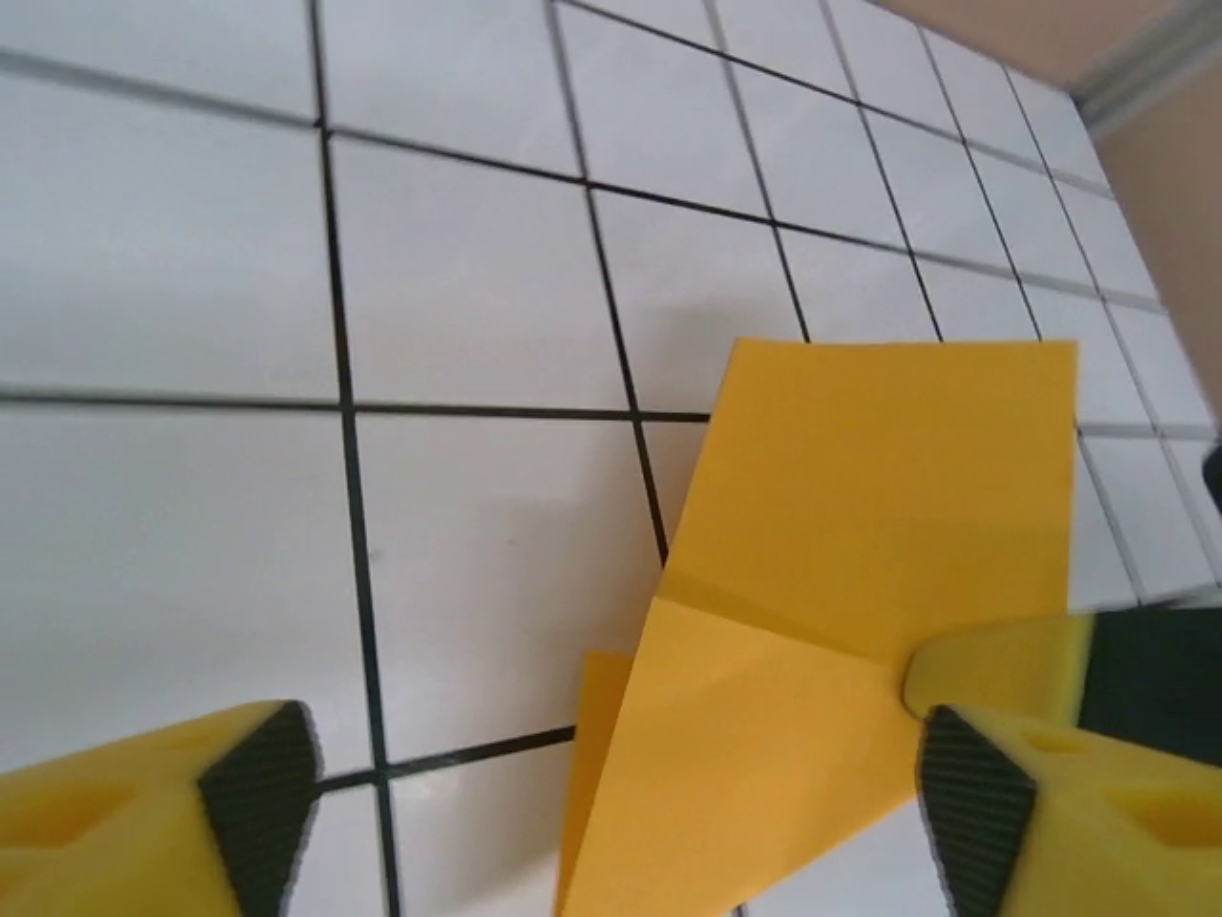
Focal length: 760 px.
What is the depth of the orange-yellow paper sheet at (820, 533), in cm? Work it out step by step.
Real span ≈ 13.7 cm
Edge pixels: (808, 860), (828, 347)
Span in pixels = √((828 − 808)² + (860 − 347)²) = 513 px
Depth = focal length × real span / span in pixels = 760 × 13.7 / 513 = 20.3 cm
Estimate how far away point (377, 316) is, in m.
0.233
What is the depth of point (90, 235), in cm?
19.9
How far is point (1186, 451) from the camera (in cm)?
48.8
